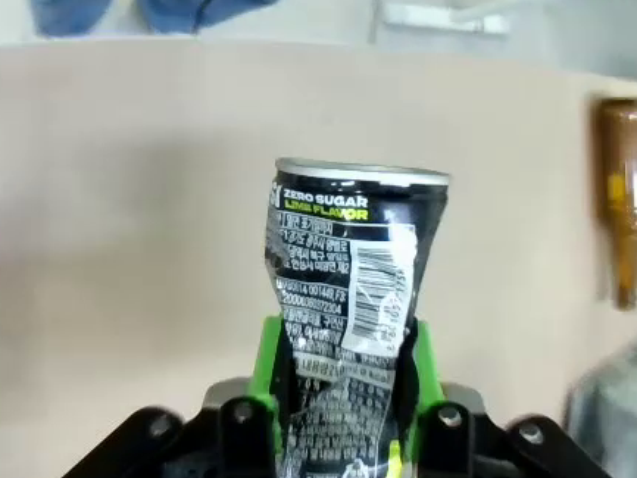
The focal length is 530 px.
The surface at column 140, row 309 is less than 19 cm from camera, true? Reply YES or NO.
NO
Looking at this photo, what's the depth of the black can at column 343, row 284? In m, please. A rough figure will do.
about 0.13 m
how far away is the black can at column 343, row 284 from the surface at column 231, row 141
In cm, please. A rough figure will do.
about 17 cm
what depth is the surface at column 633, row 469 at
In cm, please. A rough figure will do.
about 38 cm
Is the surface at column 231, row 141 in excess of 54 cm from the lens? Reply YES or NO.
NO
